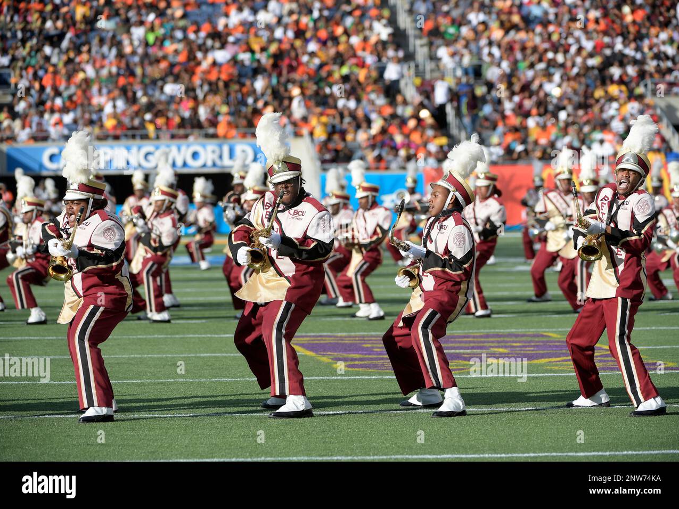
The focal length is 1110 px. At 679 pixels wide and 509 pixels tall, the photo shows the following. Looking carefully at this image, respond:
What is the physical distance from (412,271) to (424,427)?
3.60 feet

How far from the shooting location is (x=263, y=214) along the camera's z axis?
7634 millimetres

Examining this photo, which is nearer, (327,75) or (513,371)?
(513,371)

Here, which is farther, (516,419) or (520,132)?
(520,132)

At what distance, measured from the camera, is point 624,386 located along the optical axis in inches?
347

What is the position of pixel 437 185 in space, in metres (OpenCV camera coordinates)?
(0.68, -0.48, 7.66)

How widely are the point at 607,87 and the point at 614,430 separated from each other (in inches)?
1010

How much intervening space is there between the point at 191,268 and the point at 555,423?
1616 cm

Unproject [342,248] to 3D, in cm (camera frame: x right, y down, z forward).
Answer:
(4, -9, 1550)

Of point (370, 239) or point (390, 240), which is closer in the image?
point (390, 240)

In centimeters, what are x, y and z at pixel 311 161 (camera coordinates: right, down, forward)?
(-72, -243, 2889)

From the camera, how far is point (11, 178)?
1147 inches

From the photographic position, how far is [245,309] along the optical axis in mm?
7778

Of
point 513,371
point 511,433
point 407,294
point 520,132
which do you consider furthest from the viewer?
point 520,132

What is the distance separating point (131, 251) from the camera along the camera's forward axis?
1577cm

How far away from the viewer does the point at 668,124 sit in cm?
2959

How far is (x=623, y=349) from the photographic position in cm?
733

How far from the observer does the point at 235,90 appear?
3063cm

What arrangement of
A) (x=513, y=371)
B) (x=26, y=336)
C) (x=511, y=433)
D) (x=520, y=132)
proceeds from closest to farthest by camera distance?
1. (x=511, y=433)
2. (x=513, y=371)
3. (x=26, y=336)
4. (x=520, y=132)

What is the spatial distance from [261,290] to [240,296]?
0.15m

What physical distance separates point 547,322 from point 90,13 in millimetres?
23270

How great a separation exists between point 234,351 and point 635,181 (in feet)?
15.9

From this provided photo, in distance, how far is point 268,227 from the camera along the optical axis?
7220 millimetres
